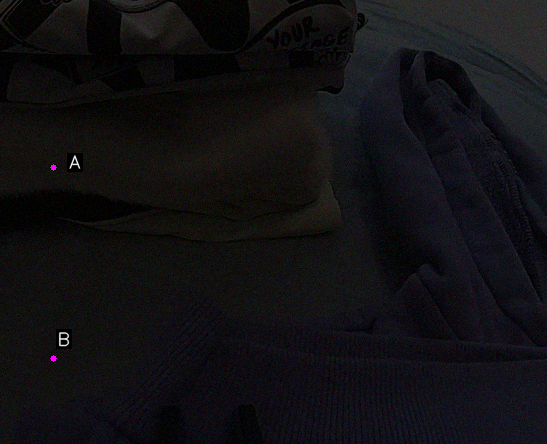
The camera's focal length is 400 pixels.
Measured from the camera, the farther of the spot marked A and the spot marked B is the spot marked A.
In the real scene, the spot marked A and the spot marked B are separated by 0.080 m, point to point.
